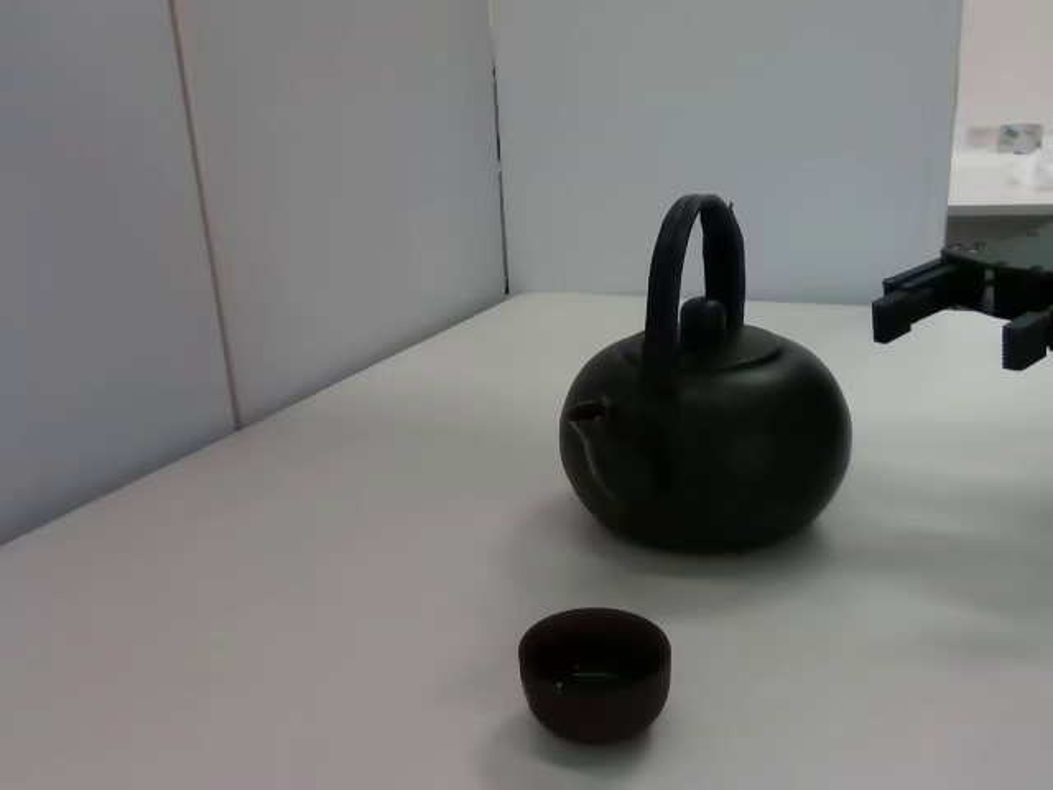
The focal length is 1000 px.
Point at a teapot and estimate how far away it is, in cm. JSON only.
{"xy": [708, 427], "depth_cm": 42.1}
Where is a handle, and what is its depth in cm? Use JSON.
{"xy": [721, 246], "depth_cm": 48.5}
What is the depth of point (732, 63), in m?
0.85
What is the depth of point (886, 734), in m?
0.33
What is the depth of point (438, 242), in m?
0.87
